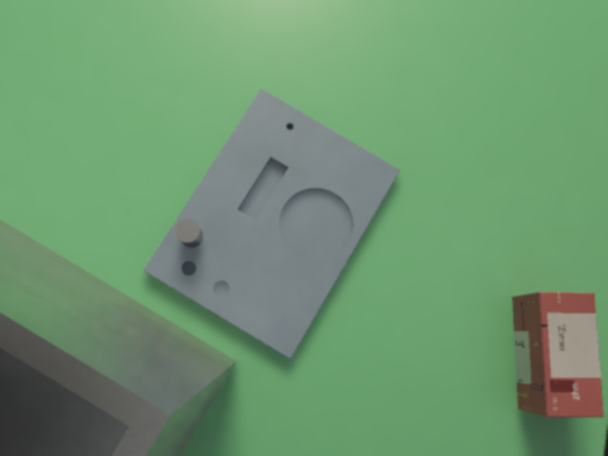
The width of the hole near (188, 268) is 0.010m.
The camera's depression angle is 79 degrees.
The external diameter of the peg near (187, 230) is 0.016m.
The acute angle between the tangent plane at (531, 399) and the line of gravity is 0 degrees.
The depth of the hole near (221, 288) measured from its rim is 0.003m.
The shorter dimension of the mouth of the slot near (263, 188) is 0.015m.
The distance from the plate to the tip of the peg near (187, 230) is 0.025m.
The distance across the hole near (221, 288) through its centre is 0.011m.
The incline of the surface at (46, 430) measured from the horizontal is 0 degrees.
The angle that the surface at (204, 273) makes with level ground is 0 degrees.
